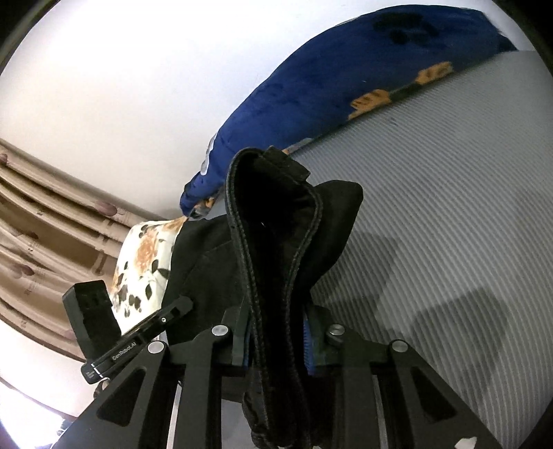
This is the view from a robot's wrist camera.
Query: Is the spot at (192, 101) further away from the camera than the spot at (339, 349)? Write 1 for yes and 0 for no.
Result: 1
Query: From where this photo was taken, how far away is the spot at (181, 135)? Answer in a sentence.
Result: Relative to the camera, the spot at (181, 135) sits at a depth of 46.3 cm.
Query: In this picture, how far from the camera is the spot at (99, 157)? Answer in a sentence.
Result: The camera is separated from the spot at (99, 157) by 57.7 cm.
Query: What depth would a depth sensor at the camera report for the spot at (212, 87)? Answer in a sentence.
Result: The spot at (212, 87) lies at roughly 32.7 cm from the camera.
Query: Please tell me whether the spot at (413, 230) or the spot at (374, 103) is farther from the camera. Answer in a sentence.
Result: Of the spot at (413, 230) and the spot at (374, 103), the one sitting further away is the spot at (374, 103).
